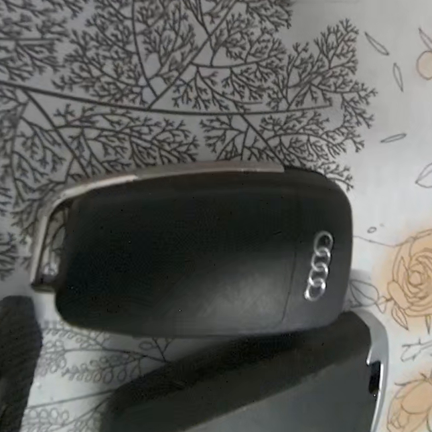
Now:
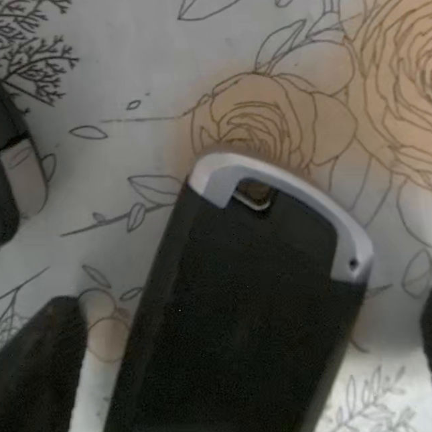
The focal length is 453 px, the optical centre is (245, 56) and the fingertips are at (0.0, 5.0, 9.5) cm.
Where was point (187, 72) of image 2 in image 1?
[407, 218]
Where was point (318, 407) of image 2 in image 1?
out of view
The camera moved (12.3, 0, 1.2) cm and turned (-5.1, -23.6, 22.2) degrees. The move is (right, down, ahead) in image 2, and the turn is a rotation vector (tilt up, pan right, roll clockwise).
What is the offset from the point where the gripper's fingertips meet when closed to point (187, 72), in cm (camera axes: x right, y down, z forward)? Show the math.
In image 1: (407, 218)
Lens distortion: small
Corrected for the turn = (407, 218) rotated by (5.1, 23.6, -22.2) degrees = (723, 82)
Disparity in x = 723 - 187 = 536 px
Pixels from centre = 723 - 245 = 478 px
Depth = (focal length * move right - pixels from centre * move ahead) / disparity = (453 * 12.3 - 478 * 1.2) / 536 = (5571.9 - 573.6) / 536 = 4998.3 / 536 = 9.3 cm
Right of the camera = (x - centre x) * depth / focal length = (187 - 245) * 9.3 / 453 = -1.2 cm
Down from the camera = (y - centre y) * depth / focal length = (72 - 56) * 9.3 / 453 = 0.3 cm
From the fingertips = (right, down, depth) - fingertips = (-1.2, 0.3, 9.3) - (0.0, 5.0, 9.5) = (-1.2, -4.7, -0.2) cm
Between the fingers? no
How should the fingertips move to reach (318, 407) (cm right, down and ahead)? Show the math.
In image 1: out of view, so can't triangulate
Depth ≈ 8.9 cm
Right of the camera ≈ 1.4 cm
Down from the camera ≈ 6.5 cm
From the fingertips = (right, down, depth) - fingertips = (1.4, 6.5, 8.9) - (0.0, 5.0, 9.5) = (1.4, 1.5, -0.6) cm
Between the fingers? yes
